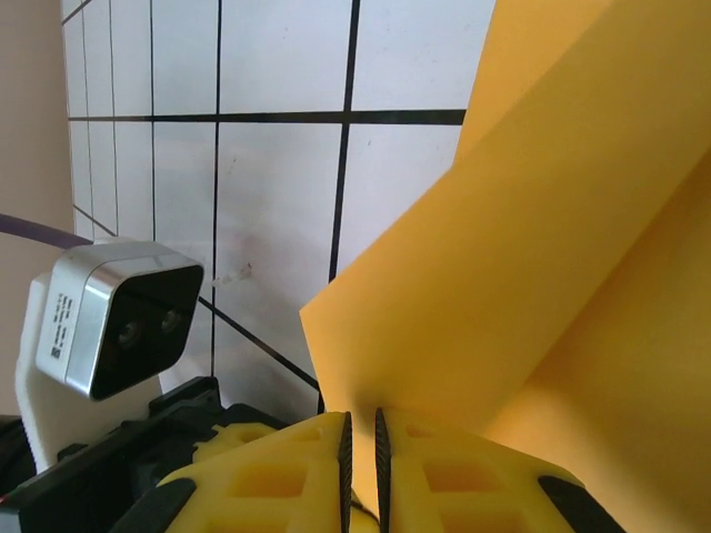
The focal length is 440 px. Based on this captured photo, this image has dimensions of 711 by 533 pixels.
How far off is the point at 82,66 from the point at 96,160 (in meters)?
0.10

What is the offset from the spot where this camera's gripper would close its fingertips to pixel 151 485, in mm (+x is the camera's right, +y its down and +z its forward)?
(-65, 31, 40)

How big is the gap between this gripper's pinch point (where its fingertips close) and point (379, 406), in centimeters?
0.6

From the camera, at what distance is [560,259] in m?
0.08

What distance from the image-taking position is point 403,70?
125 mm

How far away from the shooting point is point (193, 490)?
61mm

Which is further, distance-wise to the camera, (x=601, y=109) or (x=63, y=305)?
(x=63, y=305)

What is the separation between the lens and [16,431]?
177 millimetres

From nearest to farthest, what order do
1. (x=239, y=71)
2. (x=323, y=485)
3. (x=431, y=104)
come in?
(x=323, y=485), (x=431, y=104), (x=239, y=71)

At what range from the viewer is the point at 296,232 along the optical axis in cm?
17.3

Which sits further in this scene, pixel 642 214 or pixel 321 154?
pixel 321 154

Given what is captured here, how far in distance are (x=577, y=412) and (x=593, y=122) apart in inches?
2.39

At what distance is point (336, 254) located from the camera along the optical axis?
0.511 feet

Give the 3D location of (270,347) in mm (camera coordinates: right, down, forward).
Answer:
(-38, 34, 197)

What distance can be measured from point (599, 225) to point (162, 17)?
0.915 ft

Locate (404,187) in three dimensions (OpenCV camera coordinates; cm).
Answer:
(1.5, -2.5, 12.9)

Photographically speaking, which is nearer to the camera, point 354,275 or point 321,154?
point 354,275

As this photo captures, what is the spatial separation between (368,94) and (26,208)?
56.8cm

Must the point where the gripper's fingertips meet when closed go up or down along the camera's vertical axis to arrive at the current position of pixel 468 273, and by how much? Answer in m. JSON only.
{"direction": "up", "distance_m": 0.034}

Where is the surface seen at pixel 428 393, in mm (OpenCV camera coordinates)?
(15, 25, 90)

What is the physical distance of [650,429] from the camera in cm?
8.6

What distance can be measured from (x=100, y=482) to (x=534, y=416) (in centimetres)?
12.7

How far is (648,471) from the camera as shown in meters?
0.09

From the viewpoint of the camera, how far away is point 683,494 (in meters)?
0.08

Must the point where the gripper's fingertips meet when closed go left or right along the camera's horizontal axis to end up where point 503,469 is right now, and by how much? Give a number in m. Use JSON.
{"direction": "right", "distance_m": 0.020}

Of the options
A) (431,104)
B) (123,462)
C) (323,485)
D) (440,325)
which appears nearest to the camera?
(323,485)

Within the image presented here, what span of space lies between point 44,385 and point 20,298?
1.704ft
